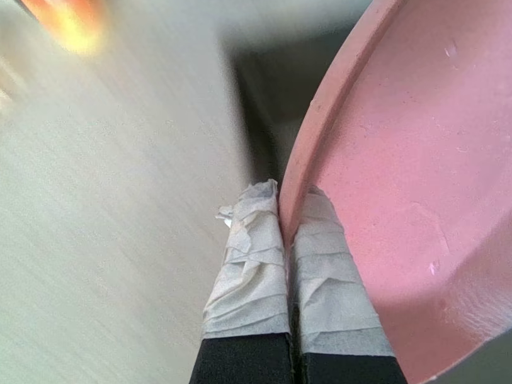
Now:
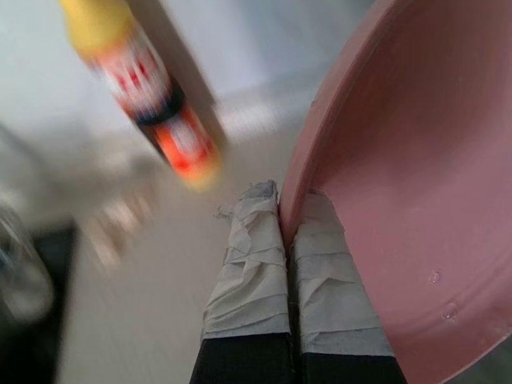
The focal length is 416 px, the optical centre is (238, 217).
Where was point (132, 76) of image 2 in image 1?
out of view
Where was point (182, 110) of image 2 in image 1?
out of view
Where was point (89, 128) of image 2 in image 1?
out of view
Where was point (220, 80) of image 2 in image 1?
out of view
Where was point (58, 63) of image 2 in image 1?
out of view
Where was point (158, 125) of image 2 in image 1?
out of view
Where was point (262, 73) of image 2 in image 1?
out of view
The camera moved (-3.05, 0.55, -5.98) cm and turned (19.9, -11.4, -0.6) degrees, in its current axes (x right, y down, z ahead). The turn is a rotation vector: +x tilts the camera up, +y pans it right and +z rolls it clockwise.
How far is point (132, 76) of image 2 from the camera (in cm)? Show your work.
Match in image 1: out of view, so can't triangulate
Depth ~ 34.9 cm
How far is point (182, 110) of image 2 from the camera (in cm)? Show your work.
Match in image 1: out of view, so can't triangulate
Depth ~ 39.7 cm
